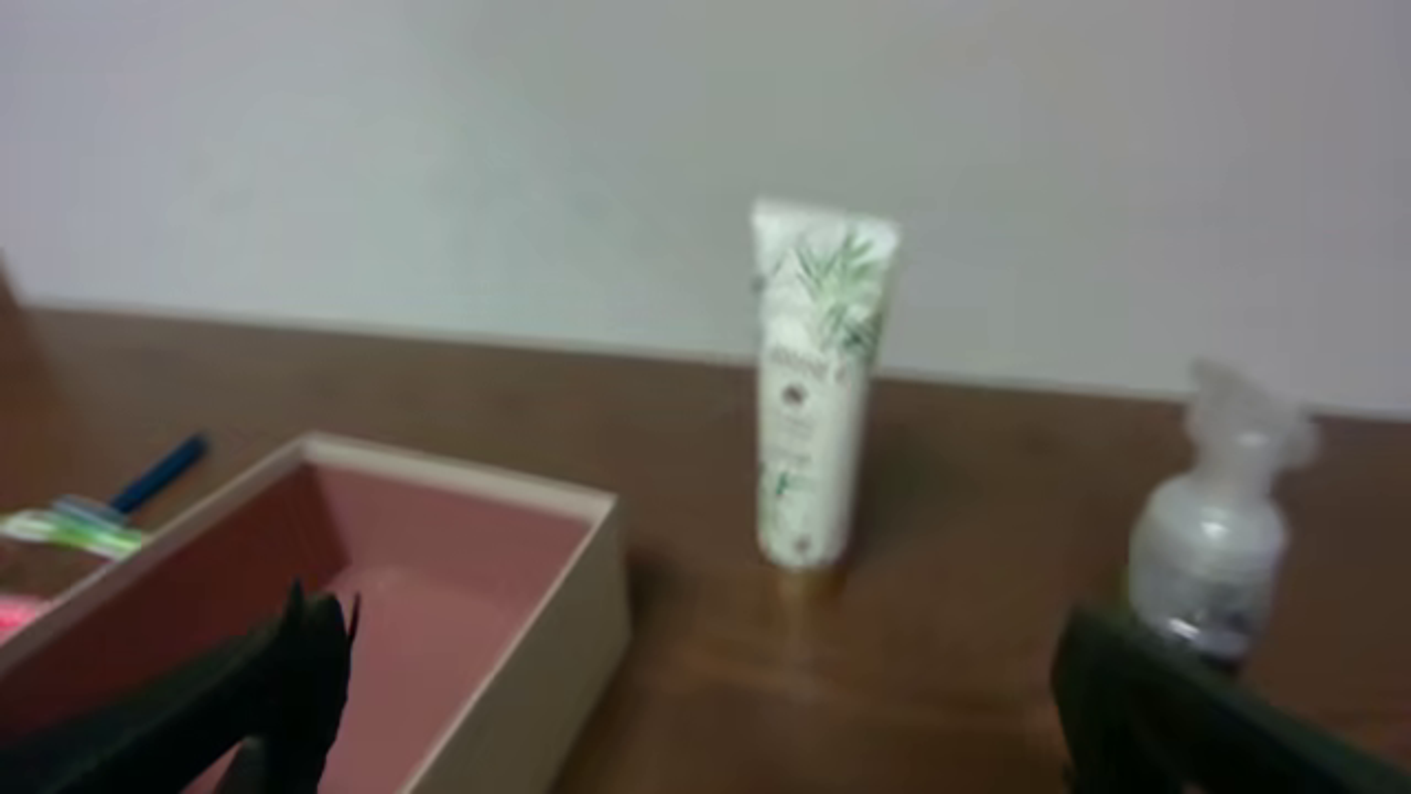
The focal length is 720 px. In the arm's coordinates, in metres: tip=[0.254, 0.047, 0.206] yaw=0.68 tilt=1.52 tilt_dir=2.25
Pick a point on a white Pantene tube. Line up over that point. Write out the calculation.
White Pantene tube: at (825, 250)
Where the gripper would land: below the picture
Error right in the picture ≈ 0.053 m
Error up in the picture ≈ 0.236 m
Picture right, in the arm's axes = (cos(yaw), sin(yaw)) = (cos(0.68), sin(0.68)) = (0.778, 0.629)
Picture up, in the arm's axes = (-sin(yaw), cos(yaw)) = (-0.629, 0.778)
Move = error right * picture right + error up * picture up = 0.053 * (0.778, 0.629) + 0.236 * (-0.629, 0.778) = (-0.107, 0.217) m
Target = tip + move = (0.254, 0.047) + (-0.107, 0.217) = (0.147, 0.264) m
Length of the move = sqrt((-0.107)^2 + 0.217^2) = 0.242 m
Lined up to begin with (within 0.02 m)? 0.242 >= 0.02, so no
